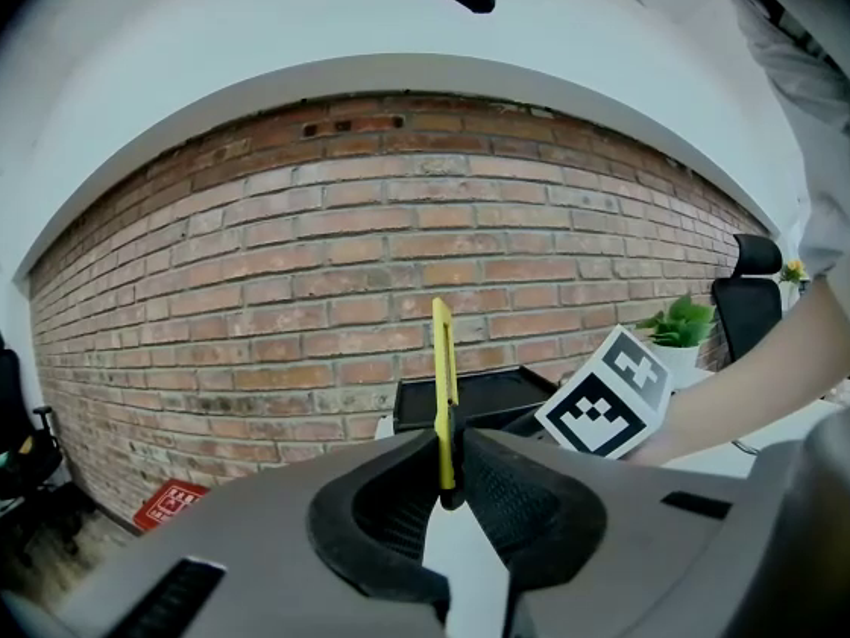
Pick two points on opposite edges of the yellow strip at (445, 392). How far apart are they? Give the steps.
True size ≈ 9.5 cm
Opposite edges: (444, 302), (447, 489)
Apparent size = √((447 − 444)² + (489 − 302)²) = 187 px
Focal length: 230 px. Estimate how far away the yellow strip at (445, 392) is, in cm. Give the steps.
Depth = focal length × true size ÷ apparent size = 230 × 9.5 ÷ 187 = 11.7 cm
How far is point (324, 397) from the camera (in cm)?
42.2
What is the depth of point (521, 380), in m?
0.392
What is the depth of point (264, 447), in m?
0.405
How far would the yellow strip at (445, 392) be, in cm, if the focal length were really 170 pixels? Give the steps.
Depth = focal length × true size ÷ apparent size = 170 × 9.5 ÷ 187 = 8.6 cm
